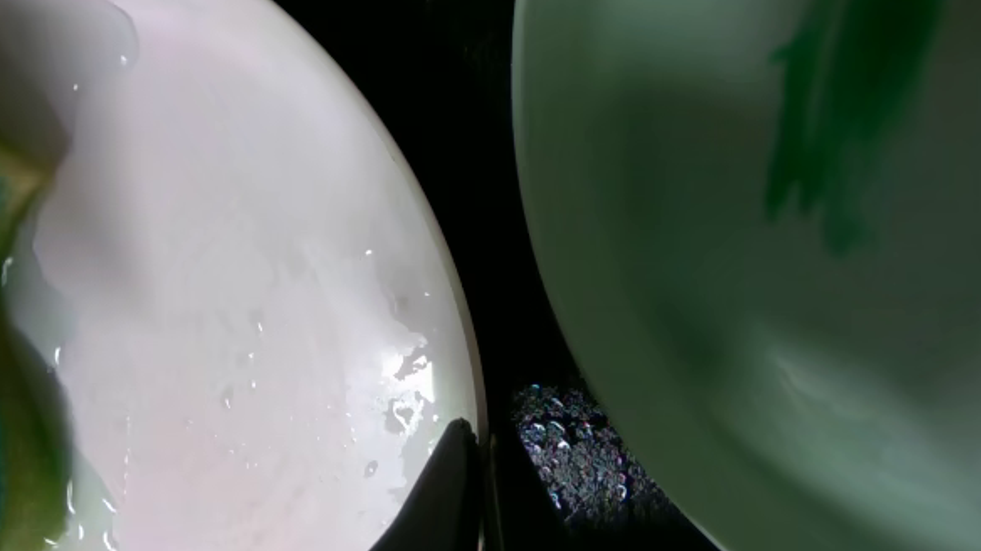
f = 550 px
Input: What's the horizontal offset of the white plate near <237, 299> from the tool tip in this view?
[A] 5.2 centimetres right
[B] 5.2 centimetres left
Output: B
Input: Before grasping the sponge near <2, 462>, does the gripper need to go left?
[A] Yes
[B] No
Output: A
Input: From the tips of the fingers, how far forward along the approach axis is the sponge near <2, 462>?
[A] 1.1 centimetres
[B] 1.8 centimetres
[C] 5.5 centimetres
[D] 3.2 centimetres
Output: D
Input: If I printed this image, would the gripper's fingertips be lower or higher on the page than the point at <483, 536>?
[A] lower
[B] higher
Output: B
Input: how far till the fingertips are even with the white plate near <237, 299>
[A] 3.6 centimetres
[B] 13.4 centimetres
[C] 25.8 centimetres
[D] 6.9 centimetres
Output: A
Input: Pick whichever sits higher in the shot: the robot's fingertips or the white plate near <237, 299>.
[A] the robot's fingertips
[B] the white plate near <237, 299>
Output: B
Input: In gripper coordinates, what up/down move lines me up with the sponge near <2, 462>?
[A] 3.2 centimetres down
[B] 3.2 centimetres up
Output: A
